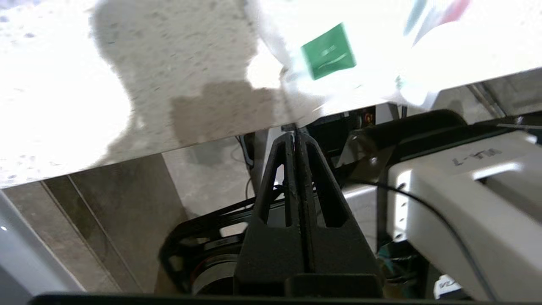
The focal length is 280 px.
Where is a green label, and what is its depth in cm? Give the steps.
Location: (328, 52)
Edges: (305, 59), (348, 44)
Apparent span = sqrt((348 - 305)**2 + (59 - 44)**2) = 46 px
Actual span ~ 2.9 cm
Depth = focal length * actual span / apparent span = 280 * 2.9 / 46 = 17.7 cm
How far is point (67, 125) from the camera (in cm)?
17.5
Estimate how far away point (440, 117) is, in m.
0.419
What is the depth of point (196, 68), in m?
0.175
